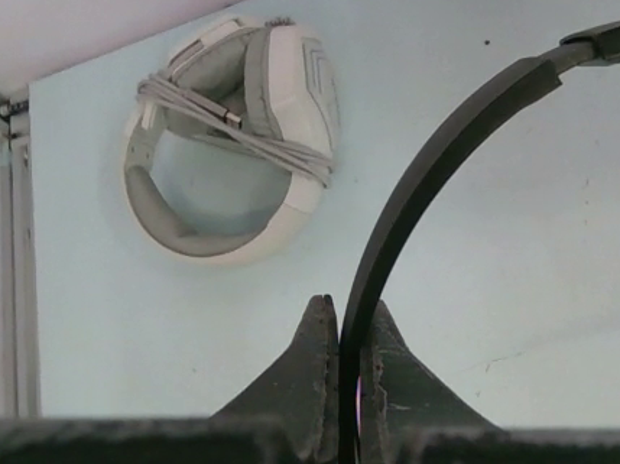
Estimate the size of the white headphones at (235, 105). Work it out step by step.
Real span: about 19.3 cm
Endpoints: (216, 264), (247, 17)
Apparent span = sqrt((247 - 216)^2 + (264 - 17)^2) = 249 px
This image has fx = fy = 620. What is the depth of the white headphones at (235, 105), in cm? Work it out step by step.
Distance from the camera = focal length * real span / apparent span = 620 * 19.3 / 249 = 48.1 cm
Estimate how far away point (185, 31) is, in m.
0.609
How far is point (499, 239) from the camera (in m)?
0.468
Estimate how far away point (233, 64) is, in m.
0.471
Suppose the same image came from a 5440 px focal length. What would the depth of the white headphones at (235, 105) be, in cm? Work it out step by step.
Distance from the camera = focal length * real span / apparent span = 5440 * 19.3 / 249 = 421.7 cm
